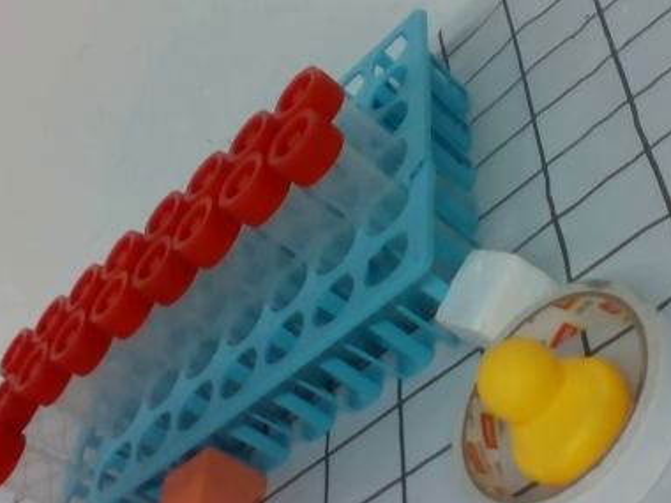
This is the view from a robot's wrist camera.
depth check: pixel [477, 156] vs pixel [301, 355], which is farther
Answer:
pixel [477, 156]
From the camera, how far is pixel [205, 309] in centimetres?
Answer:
44cm
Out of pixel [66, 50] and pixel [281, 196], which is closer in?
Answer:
pixel [281, 196]
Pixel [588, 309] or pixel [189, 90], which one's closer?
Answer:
pixel [588, 309]
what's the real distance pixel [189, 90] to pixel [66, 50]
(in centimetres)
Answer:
7cm
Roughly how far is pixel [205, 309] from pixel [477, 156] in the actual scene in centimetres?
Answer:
14cm
